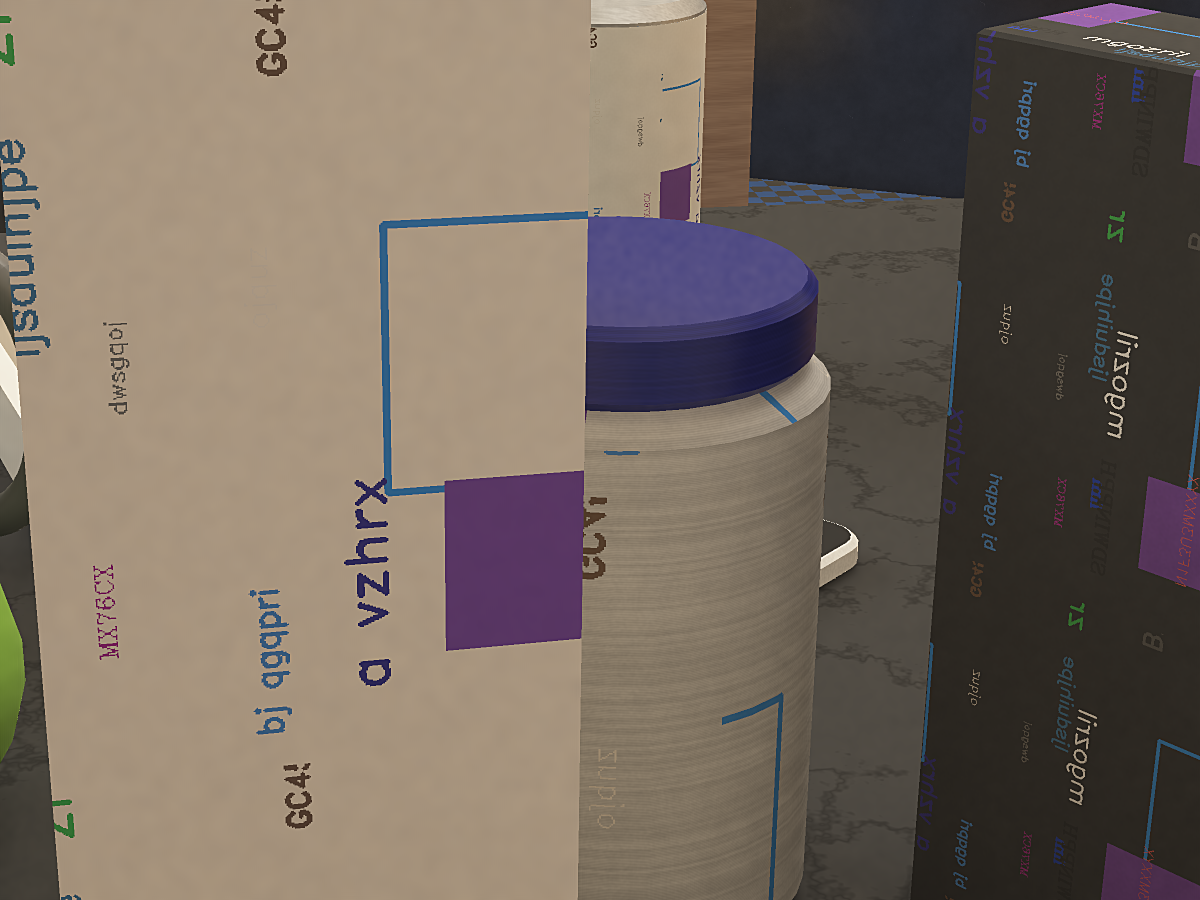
1. Work out how far the surface at column 370, row 804 is from the surface at column 541, row 561.
0.036 metres.
2. Does the surface at column 1011, row 330 lie beyond 0.66 metres of the camera?
No.
3. What's the depth of the surface at column 588, row 412 in this frame?
0.385 metres.
